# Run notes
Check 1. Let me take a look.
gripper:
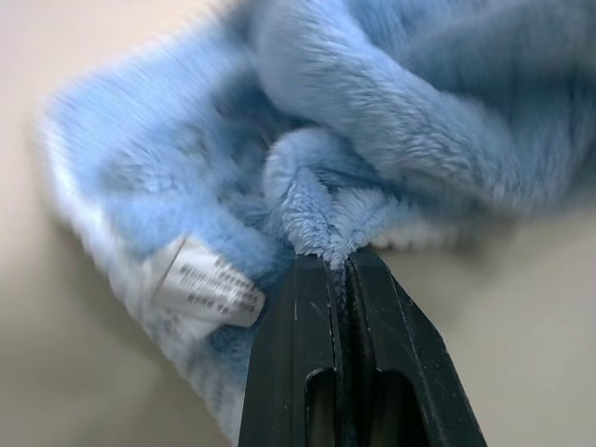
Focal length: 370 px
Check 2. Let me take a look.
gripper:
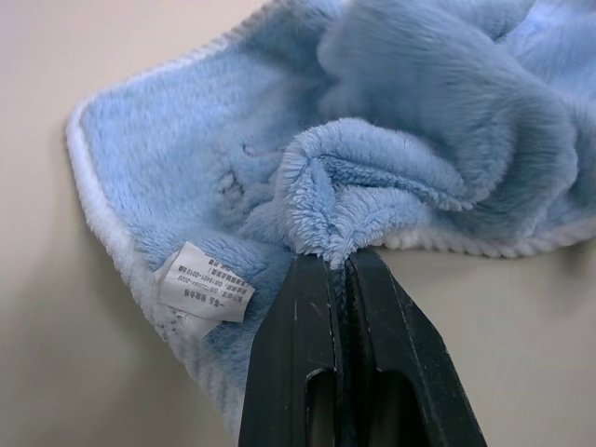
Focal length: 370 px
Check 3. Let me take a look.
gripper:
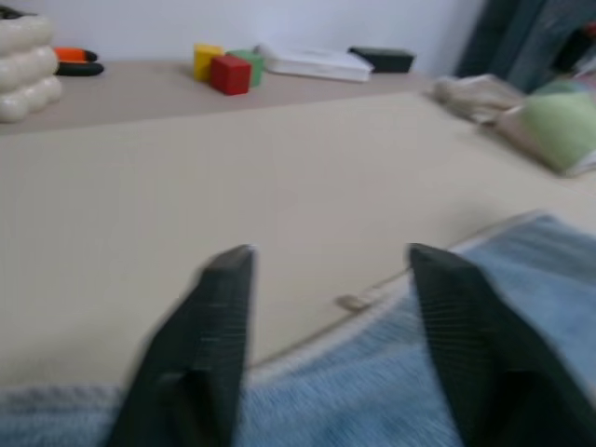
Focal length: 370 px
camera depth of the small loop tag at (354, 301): 23.1cm.
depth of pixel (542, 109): 51.4cm.
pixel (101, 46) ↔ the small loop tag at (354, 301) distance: 49.4cm.
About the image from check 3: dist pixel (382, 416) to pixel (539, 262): 21.3cm.
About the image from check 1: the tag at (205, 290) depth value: 9.0cm.
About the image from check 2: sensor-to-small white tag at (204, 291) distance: 9.4cm.
